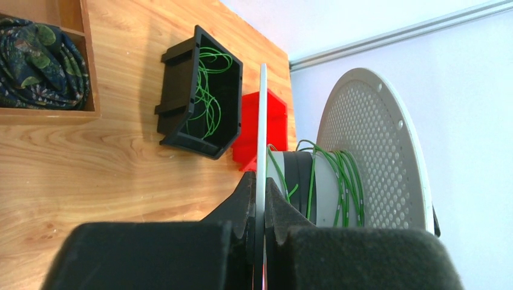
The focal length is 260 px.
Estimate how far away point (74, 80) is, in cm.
25.3
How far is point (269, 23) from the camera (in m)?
0.698
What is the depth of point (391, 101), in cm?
12.6
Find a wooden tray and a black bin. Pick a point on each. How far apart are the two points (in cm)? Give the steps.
Wooden tray: at (63, 13), depth ≈ 29.0 cm
Black bin: at (176, 119), depth ≈ 36.5 cm
Offset across the image ≈ 15.3 cm
Depth offset = 36.5 − 29.0 = 7.5 cm
Distance = √(offset across the image² + depth offset²) = √(15.3² + 7.5²) = 17.0 cm
